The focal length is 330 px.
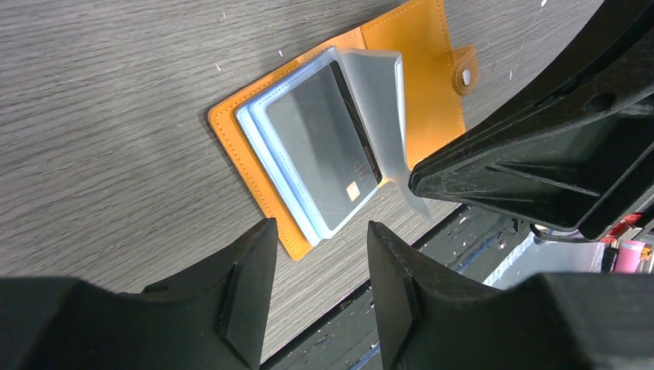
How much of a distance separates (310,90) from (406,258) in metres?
0.110

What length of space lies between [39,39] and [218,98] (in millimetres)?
66

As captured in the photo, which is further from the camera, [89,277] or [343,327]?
[343,327]

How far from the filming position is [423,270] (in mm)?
87

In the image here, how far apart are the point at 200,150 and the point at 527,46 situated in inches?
13.12

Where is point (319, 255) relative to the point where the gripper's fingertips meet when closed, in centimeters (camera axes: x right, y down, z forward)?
(-0.2, 2.8, 7.1)

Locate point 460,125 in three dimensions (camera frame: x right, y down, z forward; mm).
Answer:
(99, -45, 247)

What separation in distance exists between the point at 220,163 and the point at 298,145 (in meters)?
0.041

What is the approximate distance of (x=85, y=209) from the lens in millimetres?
136

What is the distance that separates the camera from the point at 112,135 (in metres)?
0.136

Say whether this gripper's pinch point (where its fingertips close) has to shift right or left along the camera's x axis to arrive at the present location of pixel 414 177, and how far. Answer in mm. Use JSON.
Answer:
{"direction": "right", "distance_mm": 46}

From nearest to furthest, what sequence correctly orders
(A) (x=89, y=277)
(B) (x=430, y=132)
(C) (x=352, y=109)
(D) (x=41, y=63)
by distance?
(D) (x=41, y=63), (A) (x=89, y=277), (C) (x=352, y=109), (B) (x=430, y=132)

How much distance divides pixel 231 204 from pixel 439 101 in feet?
0.501

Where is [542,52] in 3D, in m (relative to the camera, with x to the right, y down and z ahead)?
(0.228, -0.141, 0.348)

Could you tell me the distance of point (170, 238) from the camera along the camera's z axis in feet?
0.523

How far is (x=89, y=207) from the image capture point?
0.137m

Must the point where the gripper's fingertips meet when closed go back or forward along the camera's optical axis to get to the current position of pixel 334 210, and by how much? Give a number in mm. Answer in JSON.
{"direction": "forward", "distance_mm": 51}

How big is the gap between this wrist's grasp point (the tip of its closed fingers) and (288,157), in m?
0.045

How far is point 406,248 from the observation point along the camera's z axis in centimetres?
10.5

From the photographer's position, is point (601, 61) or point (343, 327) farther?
point (343, 327)

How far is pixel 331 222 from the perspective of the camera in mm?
201

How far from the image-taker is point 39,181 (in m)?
0.126

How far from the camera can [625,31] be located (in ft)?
0.409

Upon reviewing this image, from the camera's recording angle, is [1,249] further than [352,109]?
No

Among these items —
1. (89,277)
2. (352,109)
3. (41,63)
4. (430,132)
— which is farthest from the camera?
(430,132)

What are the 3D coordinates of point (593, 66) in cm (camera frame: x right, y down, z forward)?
(10.7, -4.8, 13.2)

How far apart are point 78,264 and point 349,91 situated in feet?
0.510
